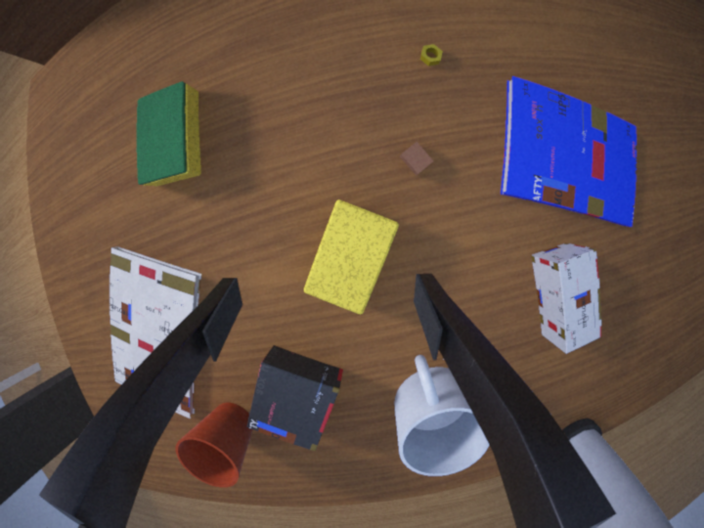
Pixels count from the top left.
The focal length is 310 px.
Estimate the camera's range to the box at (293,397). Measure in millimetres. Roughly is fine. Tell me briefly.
The camera is 278 mm from the box at (293,397).
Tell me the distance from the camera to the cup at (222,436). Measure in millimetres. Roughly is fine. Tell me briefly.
265 mm from the camera.
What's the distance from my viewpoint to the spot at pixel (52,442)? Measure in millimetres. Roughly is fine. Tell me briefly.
Its depth is about 876 mm.
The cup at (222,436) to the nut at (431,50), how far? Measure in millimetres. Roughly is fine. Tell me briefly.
Straight line: 440 mm.
